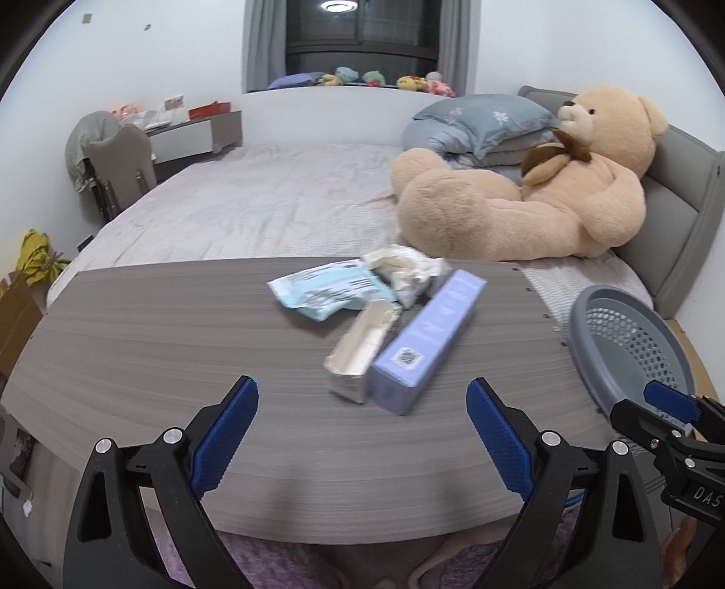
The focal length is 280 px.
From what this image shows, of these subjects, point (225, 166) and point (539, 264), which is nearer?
point (539, 264)

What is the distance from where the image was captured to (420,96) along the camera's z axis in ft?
4.389

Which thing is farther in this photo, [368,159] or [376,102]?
[376,102]

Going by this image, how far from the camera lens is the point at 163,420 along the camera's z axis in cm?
17.0

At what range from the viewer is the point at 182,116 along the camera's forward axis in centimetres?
124.4

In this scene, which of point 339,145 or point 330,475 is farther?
point 339,145

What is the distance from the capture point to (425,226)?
1.462 ft

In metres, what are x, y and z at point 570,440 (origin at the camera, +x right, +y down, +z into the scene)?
(0.181, 0.119, 0.170)

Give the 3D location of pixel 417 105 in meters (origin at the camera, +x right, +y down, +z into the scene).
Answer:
(0.335, -1.223, 1.376)

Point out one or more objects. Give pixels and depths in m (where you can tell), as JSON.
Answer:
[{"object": "grey basket", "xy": [629, 345]}, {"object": "purple box", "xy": [425, 338], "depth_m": 0.199}, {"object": "light blue wrapper", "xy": [324, 289], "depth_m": 0.255}, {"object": "grey wooden table", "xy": [159, 326], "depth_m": 0.245}, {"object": "opened cardboard carton", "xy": [359, 349], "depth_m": 0.199}]

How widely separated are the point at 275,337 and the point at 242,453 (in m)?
0.113

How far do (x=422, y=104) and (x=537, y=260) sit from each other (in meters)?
1.371

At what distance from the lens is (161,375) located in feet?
0.662

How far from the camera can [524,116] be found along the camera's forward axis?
80.6 cm

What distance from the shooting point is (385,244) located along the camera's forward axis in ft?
1.900

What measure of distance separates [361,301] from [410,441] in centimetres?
13.6

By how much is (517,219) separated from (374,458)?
545mm

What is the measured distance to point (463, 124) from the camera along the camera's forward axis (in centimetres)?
93.9
